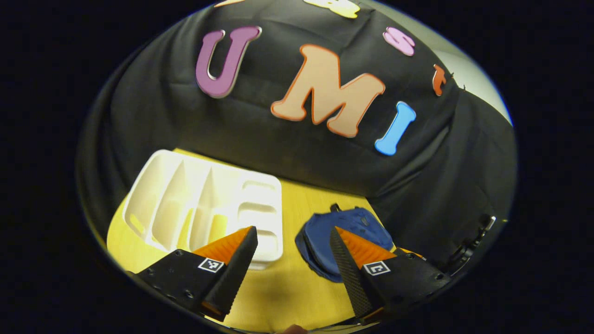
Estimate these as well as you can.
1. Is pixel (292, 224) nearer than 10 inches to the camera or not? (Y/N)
N
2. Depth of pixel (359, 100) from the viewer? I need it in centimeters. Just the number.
43.0
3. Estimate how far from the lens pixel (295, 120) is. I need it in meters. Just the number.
0.474
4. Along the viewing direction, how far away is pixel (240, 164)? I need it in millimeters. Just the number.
606
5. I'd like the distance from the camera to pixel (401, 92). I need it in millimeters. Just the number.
413
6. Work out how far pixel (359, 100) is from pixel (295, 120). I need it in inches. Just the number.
9.5
